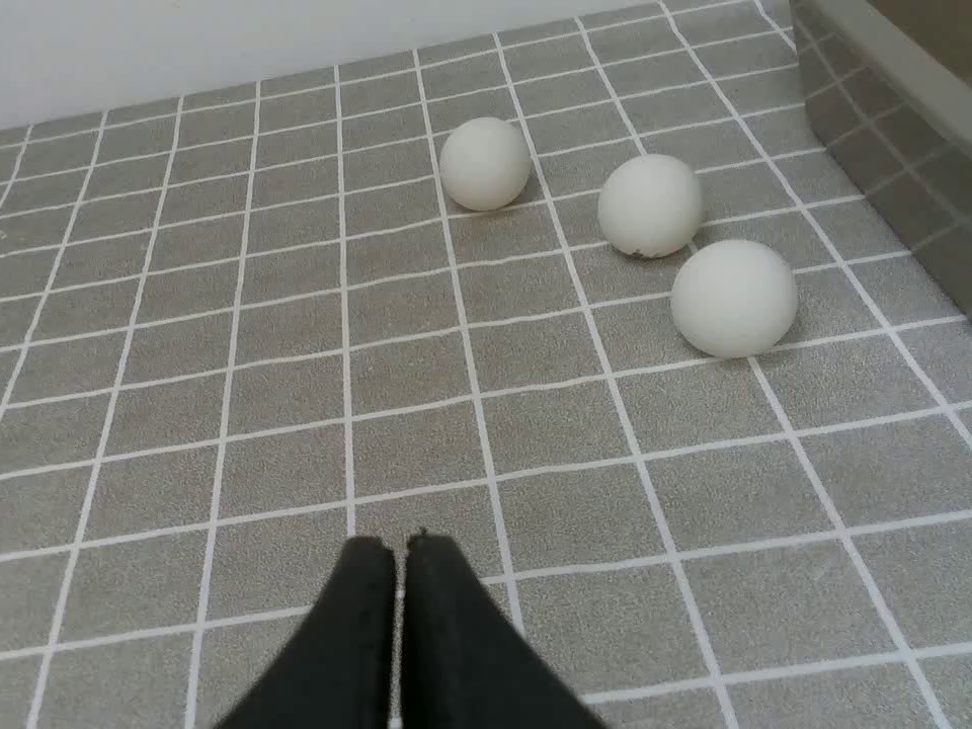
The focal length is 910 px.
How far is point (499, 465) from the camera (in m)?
0.308
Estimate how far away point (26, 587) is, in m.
0.305
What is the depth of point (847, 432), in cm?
29.3
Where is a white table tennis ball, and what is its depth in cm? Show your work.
Location: (651, 195)
Edge pixels: (598, 206), (702, 206)
Apparent span = 702 - 598 = 104 px
Actual span ~ 3.9 cm
Distance = focal length * actual span / apparent span = 910 * 3.9 / 104 = 34.1 cm
